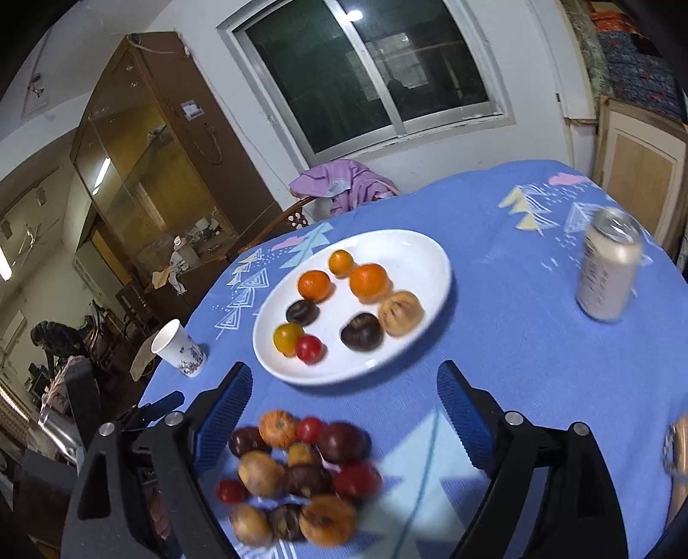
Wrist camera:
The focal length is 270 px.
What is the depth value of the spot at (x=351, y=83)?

106.0 cm.

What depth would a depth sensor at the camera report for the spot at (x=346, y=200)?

106.1 cm.

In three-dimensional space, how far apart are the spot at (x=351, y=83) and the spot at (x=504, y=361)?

144.4 cm.

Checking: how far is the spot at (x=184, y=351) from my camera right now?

36.1 cm.

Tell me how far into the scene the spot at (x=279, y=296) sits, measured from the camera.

38.9 cm.

